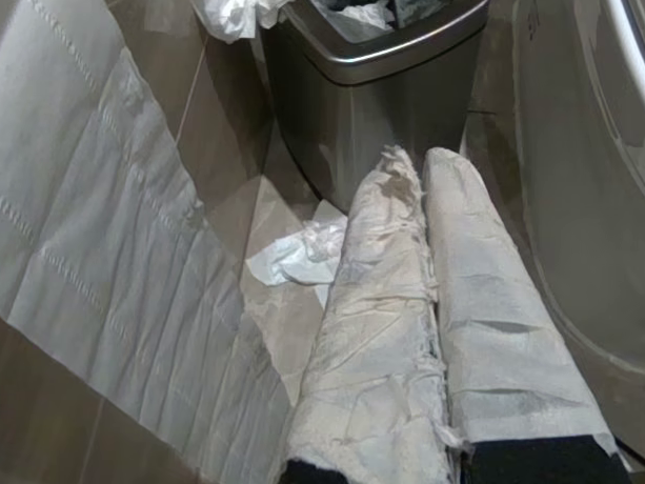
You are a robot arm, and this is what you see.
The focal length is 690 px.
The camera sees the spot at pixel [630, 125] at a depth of 40.4 centimetres.
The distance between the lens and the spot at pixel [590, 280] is 62.9 centimetres.
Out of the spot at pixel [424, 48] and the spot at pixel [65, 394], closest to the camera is the spot at pixel [65, 394].
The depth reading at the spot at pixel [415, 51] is 58.9 centimetres.
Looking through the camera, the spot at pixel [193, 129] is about 59.7 centimetres away.
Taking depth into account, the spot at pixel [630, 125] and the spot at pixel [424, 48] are 23.4 centimetres apart.
